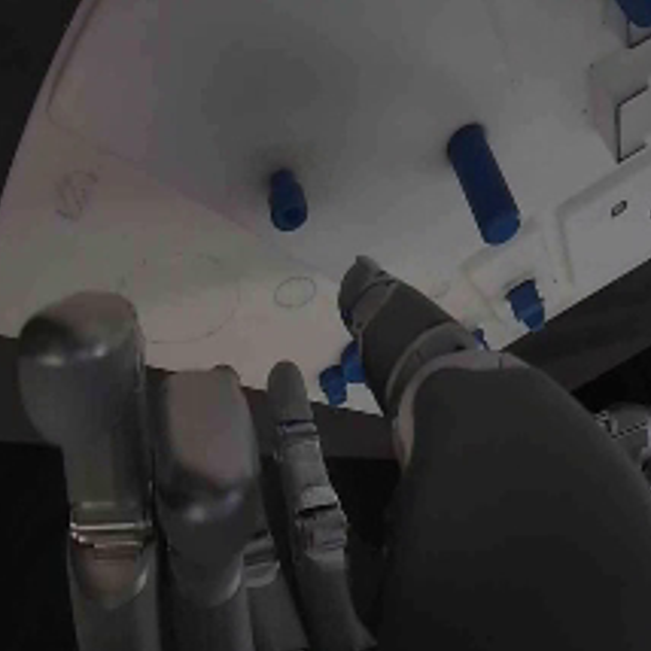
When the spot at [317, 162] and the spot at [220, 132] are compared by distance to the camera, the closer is the spot at [220, 132].
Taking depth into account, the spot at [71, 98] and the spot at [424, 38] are 10 cm apart.
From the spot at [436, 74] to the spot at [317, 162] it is 5 cm.
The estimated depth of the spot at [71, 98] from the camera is 9 cm.
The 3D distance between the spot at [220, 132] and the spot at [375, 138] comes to 5 cm.
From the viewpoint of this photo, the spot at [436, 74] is 13 cm away.
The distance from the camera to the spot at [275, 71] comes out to 11 cm.
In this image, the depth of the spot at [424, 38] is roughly 11 cm.
